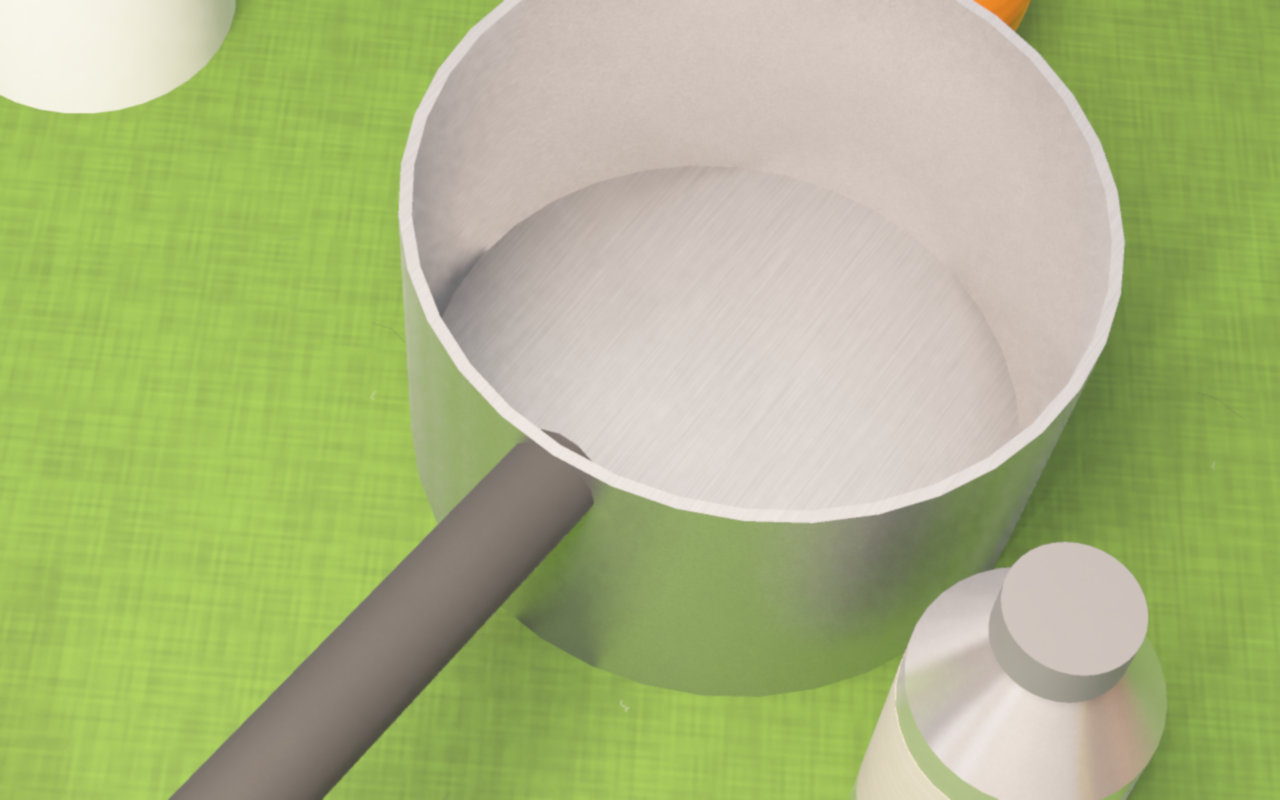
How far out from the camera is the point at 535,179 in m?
0.663

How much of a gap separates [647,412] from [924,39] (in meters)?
0.120

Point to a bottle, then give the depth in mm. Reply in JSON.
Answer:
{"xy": [1023, 688], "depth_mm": 497}

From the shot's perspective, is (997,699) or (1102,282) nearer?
(997,699)

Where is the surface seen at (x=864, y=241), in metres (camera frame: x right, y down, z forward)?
(0.062, -0.044, 0.679)

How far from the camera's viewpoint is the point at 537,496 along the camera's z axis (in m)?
0.524

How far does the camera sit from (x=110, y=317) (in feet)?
2.141

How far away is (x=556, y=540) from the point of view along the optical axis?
0.529m

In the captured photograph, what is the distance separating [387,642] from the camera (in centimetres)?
49.2

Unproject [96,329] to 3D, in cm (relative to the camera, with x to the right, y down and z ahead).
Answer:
(-14.5, -1.9, 65.0)

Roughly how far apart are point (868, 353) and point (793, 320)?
22 millimetres

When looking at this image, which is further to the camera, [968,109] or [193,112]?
[193,112]

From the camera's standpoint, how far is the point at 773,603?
56.2 centimetres

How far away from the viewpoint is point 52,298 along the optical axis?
654mm

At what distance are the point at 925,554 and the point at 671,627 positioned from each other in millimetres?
63

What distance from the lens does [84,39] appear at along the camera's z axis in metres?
0.661

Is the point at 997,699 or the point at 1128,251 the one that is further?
the point at 1128,251

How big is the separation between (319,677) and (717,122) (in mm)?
245
